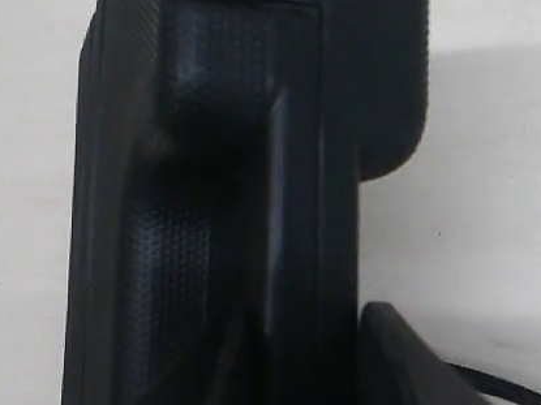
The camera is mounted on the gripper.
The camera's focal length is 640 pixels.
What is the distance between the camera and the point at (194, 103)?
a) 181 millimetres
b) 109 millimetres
b) 109 millimetres

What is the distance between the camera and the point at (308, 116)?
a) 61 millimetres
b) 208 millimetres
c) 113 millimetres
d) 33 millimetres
c) 113 millimetres

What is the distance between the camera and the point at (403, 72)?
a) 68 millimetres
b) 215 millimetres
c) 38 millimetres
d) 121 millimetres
d) 121 millimetres

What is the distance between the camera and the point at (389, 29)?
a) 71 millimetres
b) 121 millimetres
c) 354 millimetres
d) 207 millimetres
b) 121 millimetres

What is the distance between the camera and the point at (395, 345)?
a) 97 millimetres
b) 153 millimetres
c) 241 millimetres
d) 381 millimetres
a) 97 millimetres

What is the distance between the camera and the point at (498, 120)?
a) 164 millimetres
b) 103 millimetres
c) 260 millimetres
c) 260 millimetres

